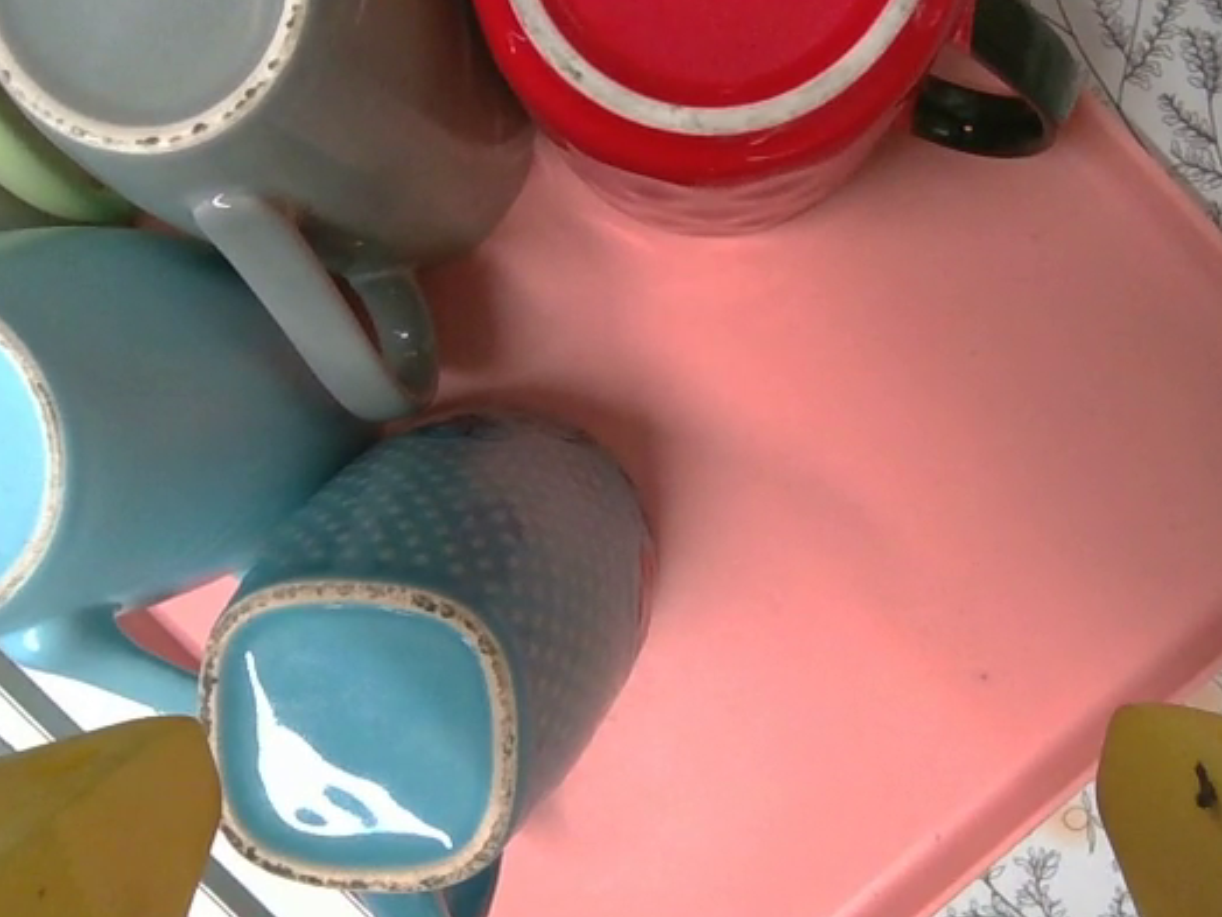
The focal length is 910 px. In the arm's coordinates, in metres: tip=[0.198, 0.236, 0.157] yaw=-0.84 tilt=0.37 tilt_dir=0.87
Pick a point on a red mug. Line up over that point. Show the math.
Red mug: at (714, 22)
Going straight down, the gripper lands at: (678, 506)
Error right in the picture: about 0.008 m
Error up in the picture: about 0.092 m
Picture right, in the arm's axes = (cos(yaw), sin(yaw)) = (cos(-0.84), sin(-0.84)) = (0.667, -0.745)
Picture up, in the arm's axes = (-sin(yaw), cos(yaw)) = (0.745, 0.667)
Move = error right * picture right + error up * picture up = 0.008 * (0.667, -0.745) + 0.092 * (0.745, 0.667) = (0.074, 0.055) m
Goal = tip + move = (0.198, 0.236) + (0.074, 0.055) = (0.272, 0.291) m
Distance to move = sqrt(0.074^2 + 0.055^2) = 0.092 m
Lined up before moving (within 0.02 m)? 0.092 >= 0.02, so no
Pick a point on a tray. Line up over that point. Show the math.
Tray: at (989, 449)
Going straight down, the gripper lands at: (678, 506)
Error right in the picture: about 0.079 m
Error up in the picture: about 0.014 m
Picture right, in the arm's axes = (cos(yaw), sin(yaw)) = (cos(-0.84), sin(-0.84)) = (0.667, -0.745)
Picture up, in the arm's axes = (-sin(yaw), cos(yaw)) = (0.745, 0.667)
Move = error right * picture right + error up * picture up = 0.079 * (0.667, -0.745) + 0.014 * (0.745, 0.667) = (0.063, -0.050) m
Goal = tip + move = (0.198, 0.236) + (0.063, -0.050) = (0.261, 0.186) m
Distance to move = sqrt(0.063^2 + (-0.050)^2) = 0.080 m
Lined up before moving (within 0.02 m)? 0.080 >= 0.02, so no
